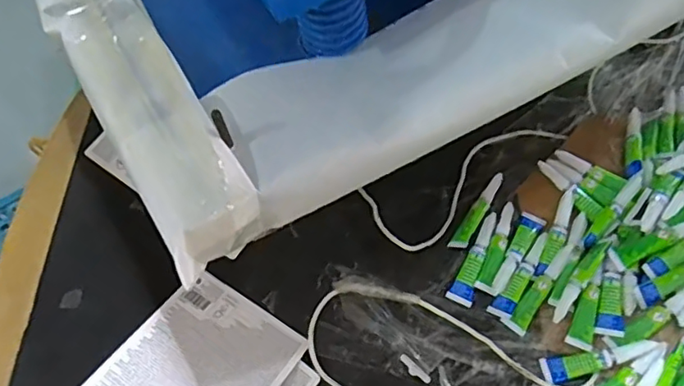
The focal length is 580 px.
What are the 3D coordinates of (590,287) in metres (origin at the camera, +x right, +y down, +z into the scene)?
(0.194, 0.073, 0.455)

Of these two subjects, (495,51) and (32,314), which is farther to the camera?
(32,314)

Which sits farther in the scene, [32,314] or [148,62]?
[32,314]

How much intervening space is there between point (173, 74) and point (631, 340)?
37.7 cm

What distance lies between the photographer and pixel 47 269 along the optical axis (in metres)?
0.503

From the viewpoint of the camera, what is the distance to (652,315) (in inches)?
17.07

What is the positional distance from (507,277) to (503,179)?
9.3 cm

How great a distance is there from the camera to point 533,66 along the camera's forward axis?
15.21 inches

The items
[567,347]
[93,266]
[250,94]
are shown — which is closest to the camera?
[250,94]

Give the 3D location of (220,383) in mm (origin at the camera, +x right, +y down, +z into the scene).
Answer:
(-90, 141, 432)

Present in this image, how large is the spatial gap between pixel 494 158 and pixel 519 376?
192 mm

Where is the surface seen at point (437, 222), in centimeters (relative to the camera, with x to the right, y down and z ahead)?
(8.2, 2.5, 50.0)

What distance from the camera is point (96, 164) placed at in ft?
1.716

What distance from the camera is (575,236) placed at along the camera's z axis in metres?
0.474

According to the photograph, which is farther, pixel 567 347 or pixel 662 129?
pixel 662 129

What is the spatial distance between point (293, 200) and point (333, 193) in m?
0.030

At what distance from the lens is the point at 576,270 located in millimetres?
458

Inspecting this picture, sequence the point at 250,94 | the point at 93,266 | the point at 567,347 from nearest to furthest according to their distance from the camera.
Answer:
the point at 250,94, the point at 567,347, the point at 93,266

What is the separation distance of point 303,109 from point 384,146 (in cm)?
5.6

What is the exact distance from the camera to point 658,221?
461 mm

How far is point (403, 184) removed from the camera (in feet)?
1.765

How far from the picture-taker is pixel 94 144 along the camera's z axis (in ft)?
1.717

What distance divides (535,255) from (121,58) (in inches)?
13.65
